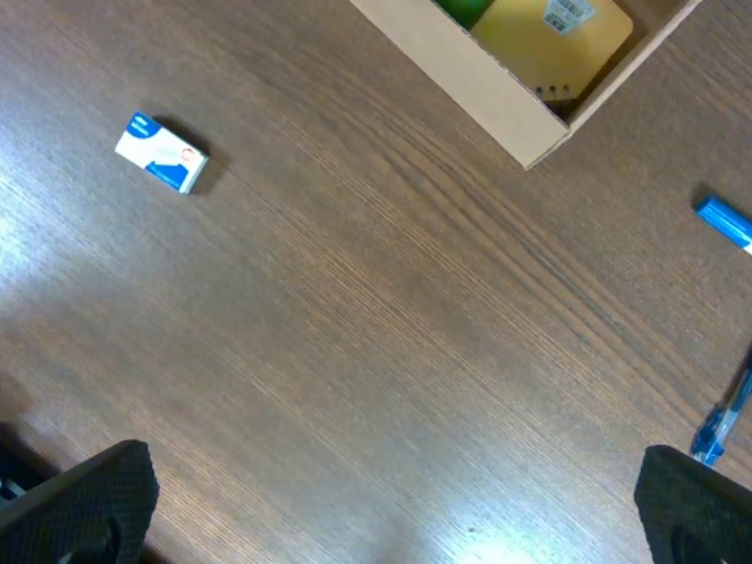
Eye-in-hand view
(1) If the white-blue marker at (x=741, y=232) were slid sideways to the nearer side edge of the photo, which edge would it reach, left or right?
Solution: right
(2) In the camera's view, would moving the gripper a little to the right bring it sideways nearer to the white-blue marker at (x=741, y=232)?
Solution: yes
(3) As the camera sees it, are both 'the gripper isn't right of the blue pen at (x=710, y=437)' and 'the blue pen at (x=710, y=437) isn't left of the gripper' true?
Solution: yes
